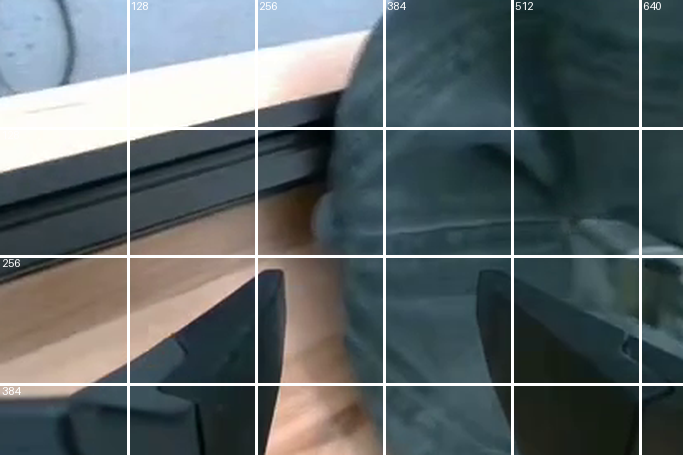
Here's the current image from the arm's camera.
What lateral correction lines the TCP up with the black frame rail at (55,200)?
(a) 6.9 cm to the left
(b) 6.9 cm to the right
a
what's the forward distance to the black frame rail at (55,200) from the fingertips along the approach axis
0.8 cm.
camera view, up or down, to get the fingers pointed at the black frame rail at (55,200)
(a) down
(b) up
b
